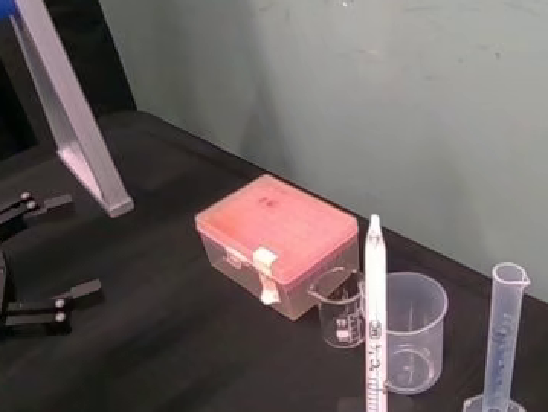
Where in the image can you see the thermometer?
(374,344)

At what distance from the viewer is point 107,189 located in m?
0.631

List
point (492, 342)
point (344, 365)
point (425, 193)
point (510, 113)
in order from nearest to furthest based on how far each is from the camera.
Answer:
point (492, 342), point (344, 365), point (510, 113), point (425, 193)

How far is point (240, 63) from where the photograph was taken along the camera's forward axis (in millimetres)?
1116

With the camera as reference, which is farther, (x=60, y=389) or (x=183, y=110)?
(x=183, y=110)

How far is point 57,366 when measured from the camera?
0.486m

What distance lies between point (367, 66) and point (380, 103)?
57mm

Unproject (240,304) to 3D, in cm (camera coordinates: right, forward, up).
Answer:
(-2.7, 50.5, -8.1)

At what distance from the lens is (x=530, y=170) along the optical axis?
2.366 ft

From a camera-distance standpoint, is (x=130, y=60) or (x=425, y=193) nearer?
(x=425, y=193)

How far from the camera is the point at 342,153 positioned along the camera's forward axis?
101.0 cm

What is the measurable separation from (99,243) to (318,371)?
0.916 feet

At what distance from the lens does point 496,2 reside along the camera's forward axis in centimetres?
64.2

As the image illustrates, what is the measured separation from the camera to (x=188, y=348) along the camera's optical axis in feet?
1.563

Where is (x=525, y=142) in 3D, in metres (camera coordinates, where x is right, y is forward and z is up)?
(0.308, 0.705, 0.078)

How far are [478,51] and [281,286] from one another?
1.365 ft

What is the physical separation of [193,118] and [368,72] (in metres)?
0.609

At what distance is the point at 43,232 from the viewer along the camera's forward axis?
2.109 ft
